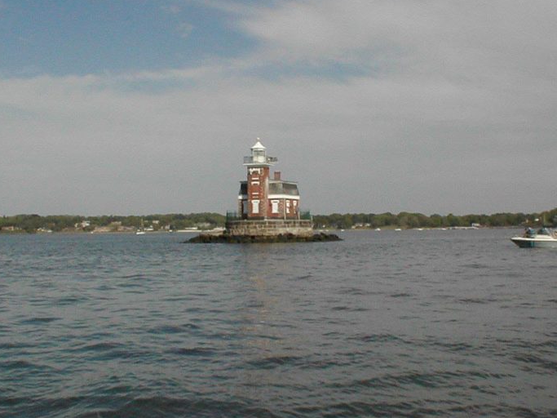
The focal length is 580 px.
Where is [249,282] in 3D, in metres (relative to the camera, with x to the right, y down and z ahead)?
(-1.88, 4.71, 36.78)

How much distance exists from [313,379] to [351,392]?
1273 millimetres

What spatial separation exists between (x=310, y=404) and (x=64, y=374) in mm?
6264

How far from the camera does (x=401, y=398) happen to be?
1120cm

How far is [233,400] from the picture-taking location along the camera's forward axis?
11.3 meters

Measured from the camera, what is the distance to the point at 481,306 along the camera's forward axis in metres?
23.6

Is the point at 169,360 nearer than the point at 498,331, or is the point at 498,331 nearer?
the point at 169,360

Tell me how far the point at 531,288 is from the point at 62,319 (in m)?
23.1

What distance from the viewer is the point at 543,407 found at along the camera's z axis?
34.9ft

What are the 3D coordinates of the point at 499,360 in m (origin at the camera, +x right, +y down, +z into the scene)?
(5.54, 3.80, 14.26)

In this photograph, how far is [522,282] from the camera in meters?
33.1

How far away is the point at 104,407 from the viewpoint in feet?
35.9

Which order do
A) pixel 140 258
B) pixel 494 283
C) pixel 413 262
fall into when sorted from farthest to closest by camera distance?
pixel 140 258
pixel 413 262
pixel 494 283

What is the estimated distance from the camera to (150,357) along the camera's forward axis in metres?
15.3

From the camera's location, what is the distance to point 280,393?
38.3 feet

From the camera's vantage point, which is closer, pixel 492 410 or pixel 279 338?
pixel 492 410

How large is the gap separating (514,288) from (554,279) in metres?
6.13

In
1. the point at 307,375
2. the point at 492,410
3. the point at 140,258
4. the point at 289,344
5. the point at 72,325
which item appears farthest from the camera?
the point at 140,258

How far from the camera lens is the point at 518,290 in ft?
96.5

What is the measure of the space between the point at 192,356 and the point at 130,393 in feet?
11.7

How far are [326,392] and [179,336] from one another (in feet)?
24.8

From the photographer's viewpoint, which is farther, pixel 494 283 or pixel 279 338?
pixel 494 283

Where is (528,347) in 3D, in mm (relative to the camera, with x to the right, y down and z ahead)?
(6908, 3837, 15747)
